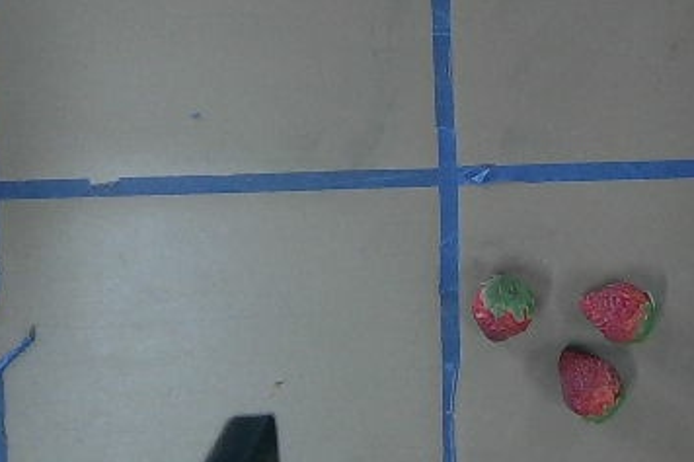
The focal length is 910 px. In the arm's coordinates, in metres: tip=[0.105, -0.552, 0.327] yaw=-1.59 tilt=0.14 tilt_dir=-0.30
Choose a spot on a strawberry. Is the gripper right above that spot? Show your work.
Strawberry: at (618, 308)
Spot straight below the gripper: (488, 229)
Offset right in the picture ≈ 0.066 m
Offset up in the picture ≈ -0.040 m
Picture right, in the arm's axes = (cos(yaw), sin(yaw)) = (cos(-1.59), sin(-1.59)) = (-0.019, -1.000)
Picture up, in the arm's axes = (-sin(yaw), cos(yaw)) = (1.000, -0.019)
Move = offset right × picture right + offset up × picture up = 0.066 × (-0.019, -1.000) + (-0.040) × (1.000, -0.019) = (-0.041, -0.065) m
Goal = tip + move = (0.105, -0.552) + (-0.041, -0.065) = (0.064, -0.617) m
Length of the move = √((-0.041)² + (-0.065)²) = 0.077 m
Lined up (within 0.02 m)? 0.077 ≥ 0.02, so no
